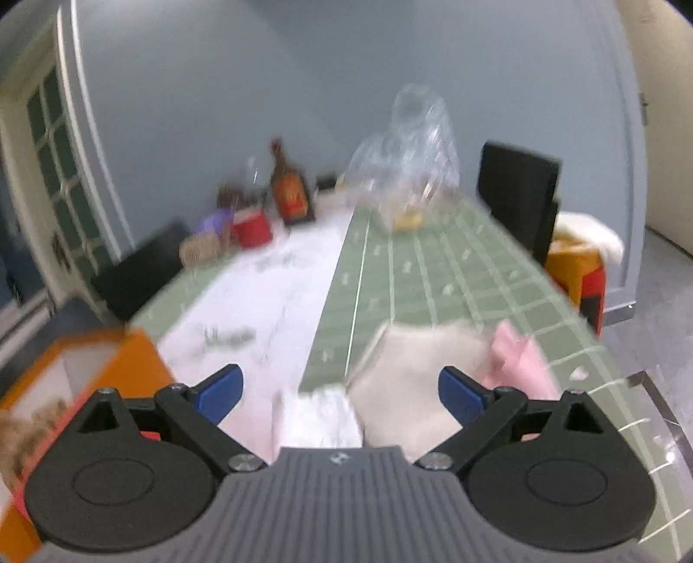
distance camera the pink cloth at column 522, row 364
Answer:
The depth is 19.8 cm.
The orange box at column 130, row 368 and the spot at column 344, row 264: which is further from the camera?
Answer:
I think the spot at column 344, row 264.
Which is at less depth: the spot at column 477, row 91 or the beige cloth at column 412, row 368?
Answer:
The beige cloth at column 412, row 368, I think.
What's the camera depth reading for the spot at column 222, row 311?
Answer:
Somewhere near 52.9 cm.
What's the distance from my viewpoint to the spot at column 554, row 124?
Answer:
I'd say 78.9 cm.
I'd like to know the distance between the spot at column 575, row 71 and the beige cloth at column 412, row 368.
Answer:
About 115.5 cm.
